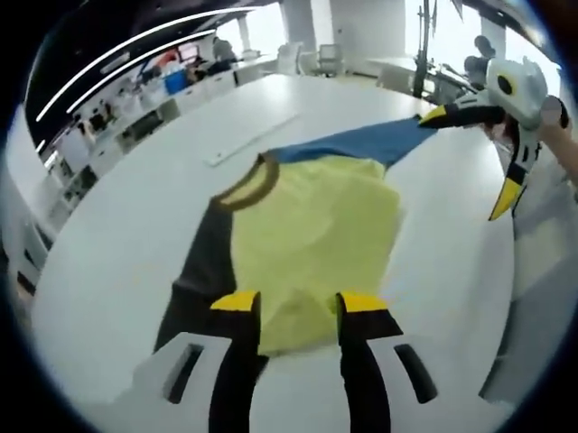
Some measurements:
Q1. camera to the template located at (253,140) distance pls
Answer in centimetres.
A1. 40.4

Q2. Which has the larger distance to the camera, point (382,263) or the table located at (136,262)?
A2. table located at (136,262)

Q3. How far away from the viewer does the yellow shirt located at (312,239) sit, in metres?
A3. 0.226

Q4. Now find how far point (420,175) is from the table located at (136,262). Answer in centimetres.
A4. 50.5

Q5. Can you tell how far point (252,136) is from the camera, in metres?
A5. 0.415

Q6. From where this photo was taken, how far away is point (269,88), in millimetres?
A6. 712

